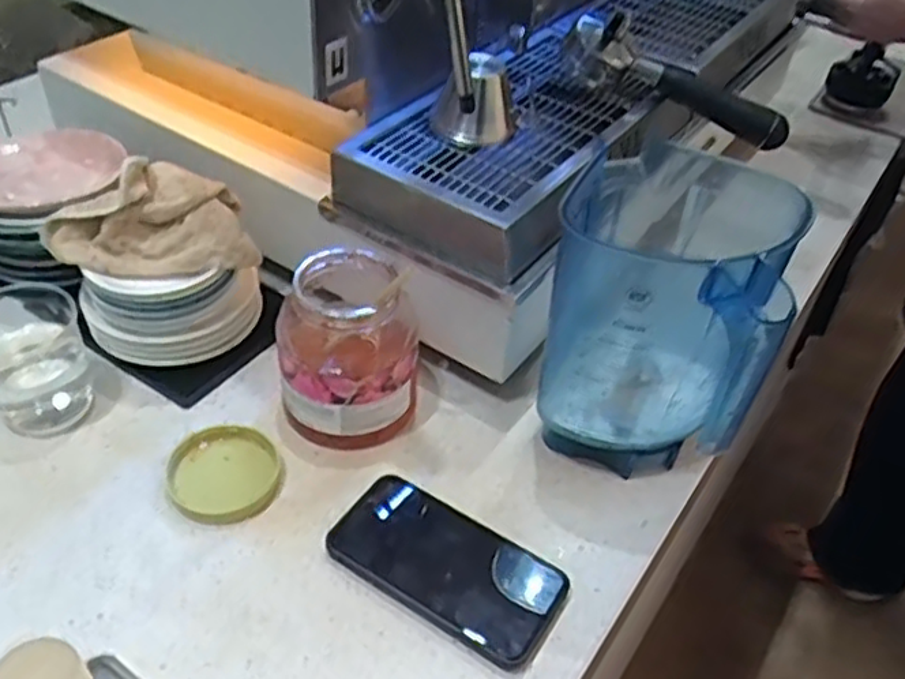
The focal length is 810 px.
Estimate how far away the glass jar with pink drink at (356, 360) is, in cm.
62.4
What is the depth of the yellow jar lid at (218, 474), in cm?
60.5
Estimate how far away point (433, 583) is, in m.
0.552
